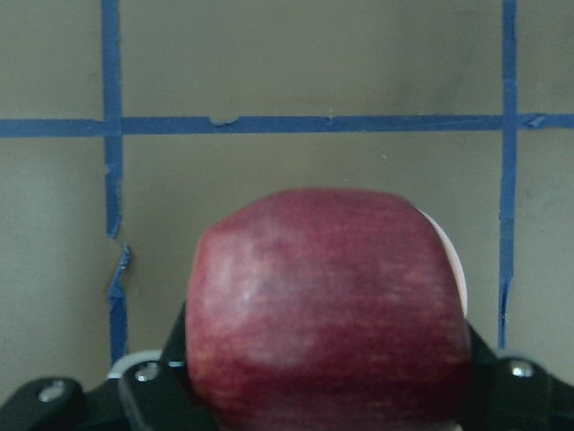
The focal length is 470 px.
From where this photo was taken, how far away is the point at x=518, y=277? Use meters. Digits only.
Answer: 0.31
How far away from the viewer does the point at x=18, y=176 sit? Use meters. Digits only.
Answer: 0.26
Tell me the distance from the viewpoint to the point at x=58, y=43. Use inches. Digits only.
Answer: 10
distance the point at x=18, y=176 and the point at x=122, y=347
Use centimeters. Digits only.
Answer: 11
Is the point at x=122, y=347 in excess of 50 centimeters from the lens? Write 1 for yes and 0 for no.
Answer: 0
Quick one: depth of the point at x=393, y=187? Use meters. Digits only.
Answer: 0.29
